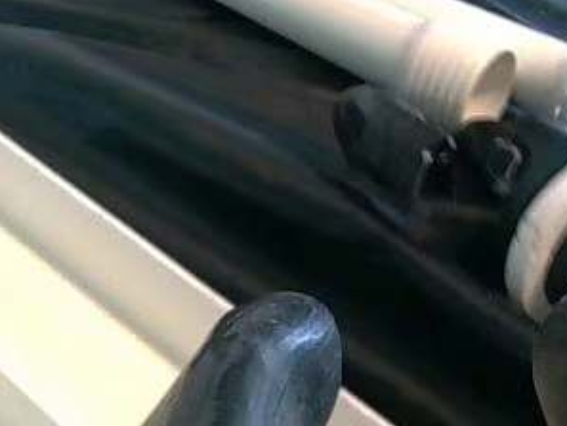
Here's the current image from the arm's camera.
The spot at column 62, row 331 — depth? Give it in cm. 21.8
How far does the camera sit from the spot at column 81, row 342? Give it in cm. 21.6
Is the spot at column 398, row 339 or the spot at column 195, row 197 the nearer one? spot at column 398, row 339
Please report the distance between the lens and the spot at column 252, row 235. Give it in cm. 26.4
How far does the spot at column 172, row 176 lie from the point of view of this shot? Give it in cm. 28.7
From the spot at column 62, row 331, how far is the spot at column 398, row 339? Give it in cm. 9.6
